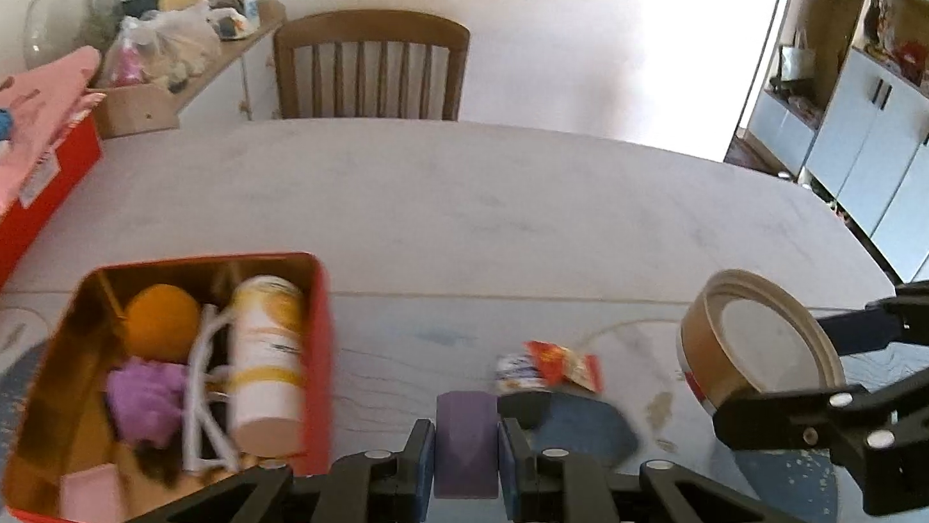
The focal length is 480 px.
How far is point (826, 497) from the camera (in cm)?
25.5
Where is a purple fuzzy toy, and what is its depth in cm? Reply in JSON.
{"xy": [144, 391], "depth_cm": 21.8}
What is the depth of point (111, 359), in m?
0.277
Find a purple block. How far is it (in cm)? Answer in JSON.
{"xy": [468, 415], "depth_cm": 13.8}
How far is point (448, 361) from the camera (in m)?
0.318
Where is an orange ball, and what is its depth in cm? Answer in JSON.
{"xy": [162, 316], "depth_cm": 25.1}
